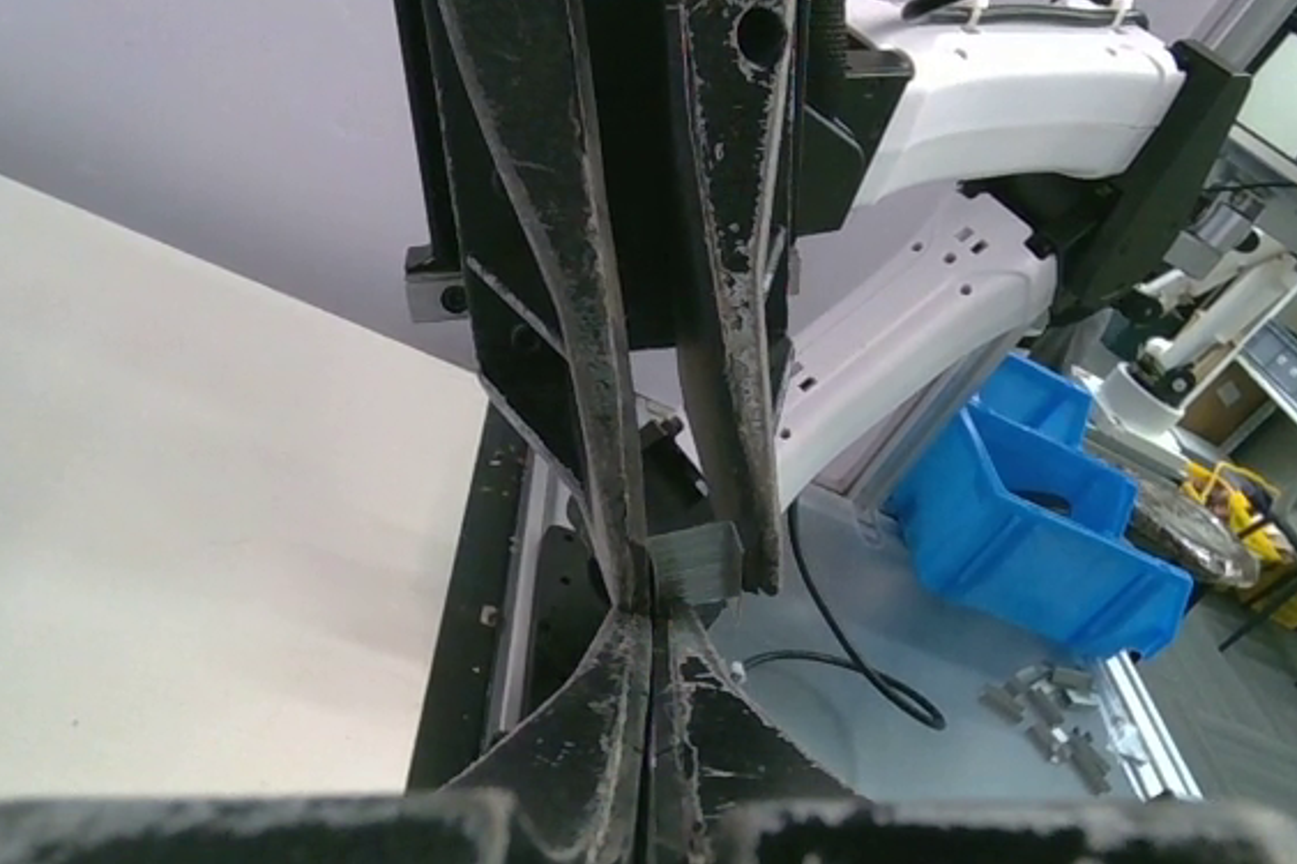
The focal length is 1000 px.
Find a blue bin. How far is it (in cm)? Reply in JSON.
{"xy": [1007, 505], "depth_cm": 76.0}
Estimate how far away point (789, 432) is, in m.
0.476
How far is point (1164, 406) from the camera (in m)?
1.358
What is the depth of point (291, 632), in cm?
48.8
